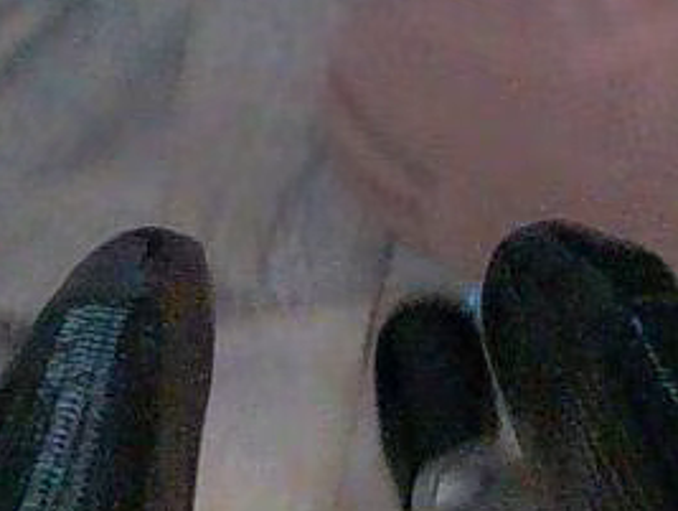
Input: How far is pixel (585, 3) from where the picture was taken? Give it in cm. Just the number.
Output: 33.7
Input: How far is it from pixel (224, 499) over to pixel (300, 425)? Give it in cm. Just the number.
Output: 6.7
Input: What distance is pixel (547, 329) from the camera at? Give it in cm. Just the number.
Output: 8.8
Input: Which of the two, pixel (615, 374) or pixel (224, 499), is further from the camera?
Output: pixel (224, 499)
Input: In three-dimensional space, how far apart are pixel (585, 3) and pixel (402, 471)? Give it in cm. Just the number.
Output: 34.7
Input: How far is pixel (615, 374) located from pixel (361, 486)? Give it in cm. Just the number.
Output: 59.0
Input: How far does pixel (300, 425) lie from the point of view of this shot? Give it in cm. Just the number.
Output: 65.2
